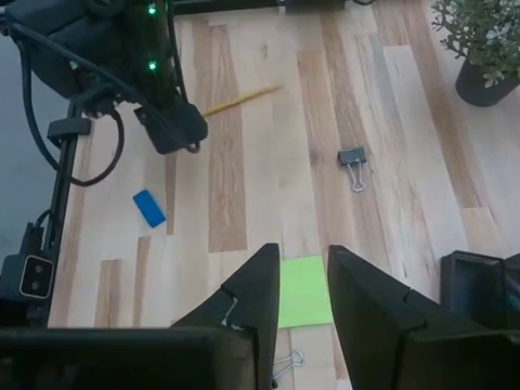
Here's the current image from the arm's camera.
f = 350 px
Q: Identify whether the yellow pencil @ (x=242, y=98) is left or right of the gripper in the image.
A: left
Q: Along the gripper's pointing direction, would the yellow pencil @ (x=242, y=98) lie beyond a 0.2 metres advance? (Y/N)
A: Y
